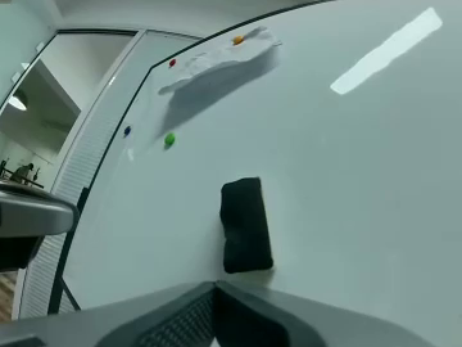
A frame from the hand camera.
1. Tell me how long the eraser is, end to end. Write "n/a" for anything that's not in the picture.
4.2 inches.
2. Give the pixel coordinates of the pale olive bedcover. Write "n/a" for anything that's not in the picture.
n/a
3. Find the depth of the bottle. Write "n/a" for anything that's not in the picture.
n/a
